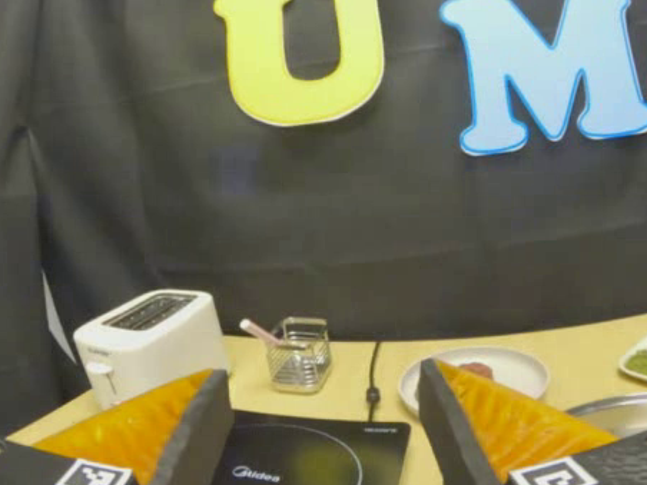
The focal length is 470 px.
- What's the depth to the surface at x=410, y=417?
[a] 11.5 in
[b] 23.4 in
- [b]
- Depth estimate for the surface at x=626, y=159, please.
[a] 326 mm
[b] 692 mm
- [b]
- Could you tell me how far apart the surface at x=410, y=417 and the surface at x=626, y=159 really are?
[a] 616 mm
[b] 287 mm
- [a]
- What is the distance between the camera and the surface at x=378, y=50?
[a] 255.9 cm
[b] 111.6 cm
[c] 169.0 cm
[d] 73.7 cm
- [d]
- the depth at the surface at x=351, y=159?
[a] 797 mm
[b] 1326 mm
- [a]
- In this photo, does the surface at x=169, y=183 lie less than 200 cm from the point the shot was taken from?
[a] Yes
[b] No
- [a]
